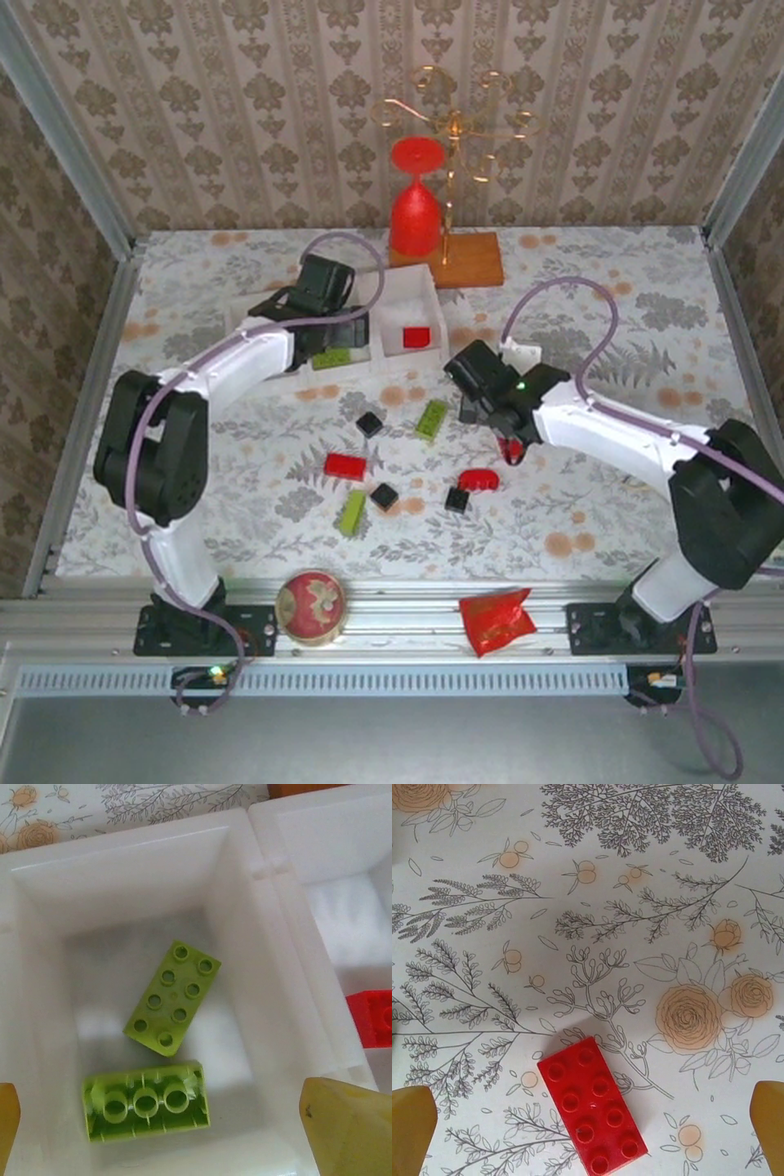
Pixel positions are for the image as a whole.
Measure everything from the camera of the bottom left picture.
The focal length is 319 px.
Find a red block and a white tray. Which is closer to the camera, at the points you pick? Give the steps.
Red block: at (382, 1018), depth ≈ 17.6 cm
White tray: at (260, 972), depth ≈ 14.6 cm
Depths: 14.6 < 17.6
Closer to the camera: white tray
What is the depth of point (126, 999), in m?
0.20
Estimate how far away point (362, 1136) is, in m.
0.07
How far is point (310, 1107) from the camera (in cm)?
8.8
